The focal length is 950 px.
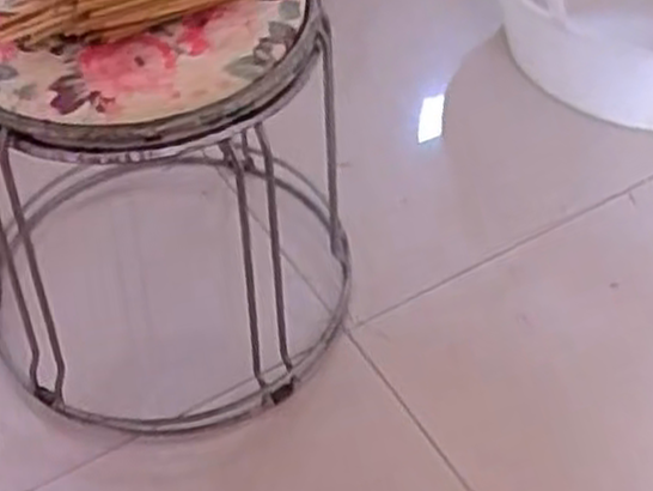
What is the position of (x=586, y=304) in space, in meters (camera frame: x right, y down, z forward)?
(0.253, 0.057, 0.944)

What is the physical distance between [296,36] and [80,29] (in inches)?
6.13

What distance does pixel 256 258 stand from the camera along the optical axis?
938mm

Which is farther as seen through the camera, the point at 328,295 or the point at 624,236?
the point at 624,236

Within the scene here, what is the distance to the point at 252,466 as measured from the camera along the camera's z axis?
2.779 ft

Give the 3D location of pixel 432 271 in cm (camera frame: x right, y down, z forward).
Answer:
(10.8, 2.6, 98.5)

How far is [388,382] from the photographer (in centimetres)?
88.2

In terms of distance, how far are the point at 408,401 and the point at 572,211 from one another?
33.1cm

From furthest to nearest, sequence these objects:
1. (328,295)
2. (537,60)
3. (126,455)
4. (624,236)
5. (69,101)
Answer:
(537,60) → (624,236) → (328,295) → (126,455) → (69,101)

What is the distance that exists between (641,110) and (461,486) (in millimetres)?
566

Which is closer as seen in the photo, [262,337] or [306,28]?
[306,28]

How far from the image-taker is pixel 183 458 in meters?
0.849

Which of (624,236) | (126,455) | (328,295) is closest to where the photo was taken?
(126,455)

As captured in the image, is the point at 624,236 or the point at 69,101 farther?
the point at 624,236

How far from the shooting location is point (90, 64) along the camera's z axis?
2.183ft

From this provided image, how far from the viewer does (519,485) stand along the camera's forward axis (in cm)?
82.4

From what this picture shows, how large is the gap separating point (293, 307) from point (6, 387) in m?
0.276

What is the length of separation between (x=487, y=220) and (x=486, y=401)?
246 millimetres

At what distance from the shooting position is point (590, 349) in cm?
90.7

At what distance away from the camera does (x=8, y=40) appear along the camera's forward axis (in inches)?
25.97

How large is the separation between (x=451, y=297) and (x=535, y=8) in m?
0.357

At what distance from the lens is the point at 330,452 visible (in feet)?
2.794

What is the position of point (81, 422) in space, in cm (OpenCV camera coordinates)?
(-22.0, 15.7, 85.2)
